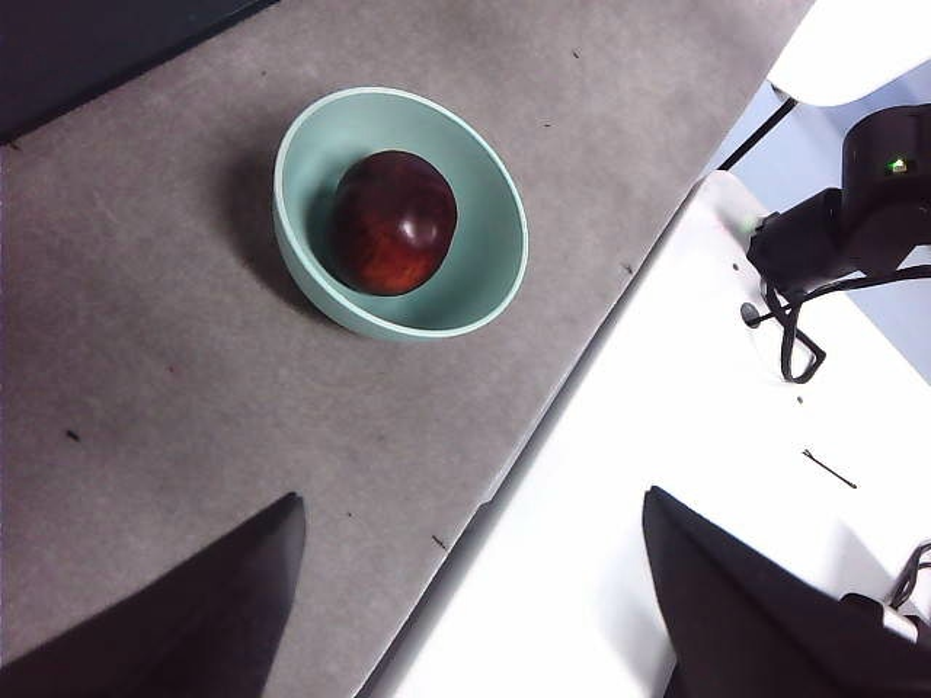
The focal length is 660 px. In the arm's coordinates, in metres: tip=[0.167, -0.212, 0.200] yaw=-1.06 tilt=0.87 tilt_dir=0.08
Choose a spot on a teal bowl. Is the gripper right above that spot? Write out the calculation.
Teal bowl: pixel (351, 124)
Where the gripper would land: (286, 581)
Error right in the picture ≈ 0.001 m
Error up in the picture ≈ 0.204 m
Picture right, in the arm's axes = (cos(yaw), sin(yaw)) = (cos(-1.06), sin(-1.06)) = (0.489, -0.872)
Picture up, in the arm's axes = (-sin(yaw), cos(yaw)) = (0.872, 0.489)
Move = error right * picture right + error up * picture up = 0.001 * (0.489, -0.872) + 0.204 * (0.872, 0.489) = (0.178, 0.099) m
Target = tip + move = (0.167, -0.212) + (0.178, 0.099) = (0.345, -0.113) m
Length of the move = sqrt(0.178^2 + 0.099^2) = 0.204 m
Lined up (within 0.02 m)? 0.204 >= 0.02, so no
